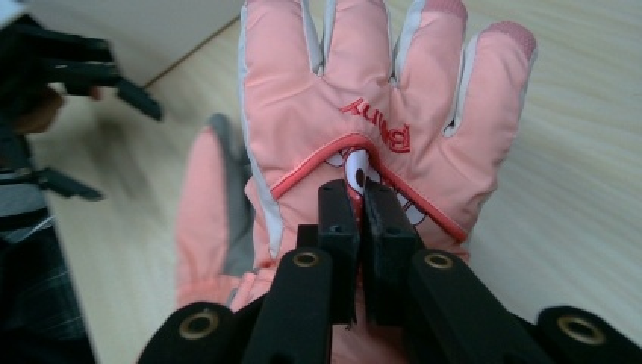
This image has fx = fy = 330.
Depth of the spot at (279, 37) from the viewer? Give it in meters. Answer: ~0.121 meters
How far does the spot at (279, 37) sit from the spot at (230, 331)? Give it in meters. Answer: ~0.103 meters
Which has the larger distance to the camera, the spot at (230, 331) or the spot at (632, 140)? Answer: The spot at (632, 140)
